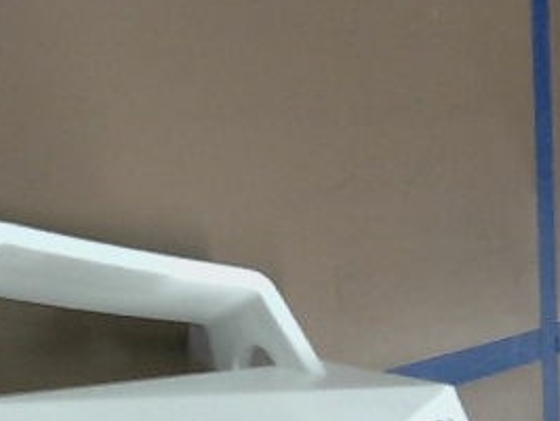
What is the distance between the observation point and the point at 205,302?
198 millimetres

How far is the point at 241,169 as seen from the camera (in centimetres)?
22.4

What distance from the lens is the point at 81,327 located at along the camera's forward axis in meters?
0.19

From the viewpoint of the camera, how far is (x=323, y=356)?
0.24 metres

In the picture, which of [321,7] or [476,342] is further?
[476,342]

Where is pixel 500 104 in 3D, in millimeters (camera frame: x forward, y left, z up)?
(297, -64, 31)

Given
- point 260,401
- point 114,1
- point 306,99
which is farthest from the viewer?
point 306,99

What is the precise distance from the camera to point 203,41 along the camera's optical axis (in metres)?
0.22

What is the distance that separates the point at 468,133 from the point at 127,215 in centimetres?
12.2

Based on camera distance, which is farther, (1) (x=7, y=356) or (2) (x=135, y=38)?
(2) (x=135, y=38)

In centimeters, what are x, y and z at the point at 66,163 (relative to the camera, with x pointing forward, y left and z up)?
(19.1, 4.2, 0.9)

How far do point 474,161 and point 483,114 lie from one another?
0.01 meters

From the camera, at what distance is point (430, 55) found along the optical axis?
274 mm

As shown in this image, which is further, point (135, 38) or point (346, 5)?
point (346, 5)

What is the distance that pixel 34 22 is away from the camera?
0.614 ft

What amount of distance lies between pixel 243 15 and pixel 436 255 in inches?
3.59

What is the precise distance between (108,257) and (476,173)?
0.14 m

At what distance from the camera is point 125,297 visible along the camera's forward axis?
0.19 m

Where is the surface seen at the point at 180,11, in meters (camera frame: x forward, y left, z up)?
(0.212, 0.022, 0.042)

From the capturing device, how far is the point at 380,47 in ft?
0.85

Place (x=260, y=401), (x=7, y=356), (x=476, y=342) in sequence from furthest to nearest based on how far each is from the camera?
(x=476, y=342), (x=7, y=356), (x=260, y=401)

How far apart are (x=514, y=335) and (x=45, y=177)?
0.17 metres
